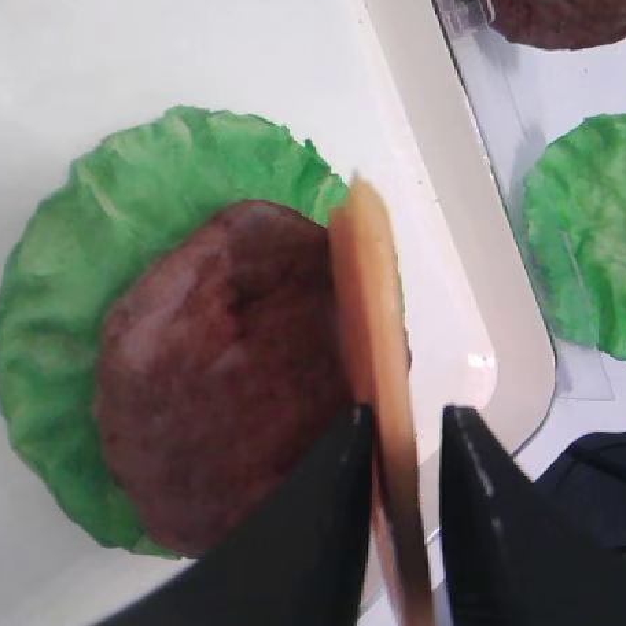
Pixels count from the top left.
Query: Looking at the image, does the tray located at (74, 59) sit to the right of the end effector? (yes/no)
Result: no
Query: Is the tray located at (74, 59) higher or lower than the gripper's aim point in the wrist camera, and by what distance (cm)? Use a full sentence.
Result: On the wrist cam picture, the tray located at (74, 59) is away from where the fingers aim, vertically, by 5.8 centimetres up.
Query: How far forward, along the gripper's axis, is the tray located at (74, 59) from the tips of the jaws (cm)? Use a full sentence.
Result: The gripper's remaining advance to be level with the tray located at (74, 59) is 9.2 centimetres.
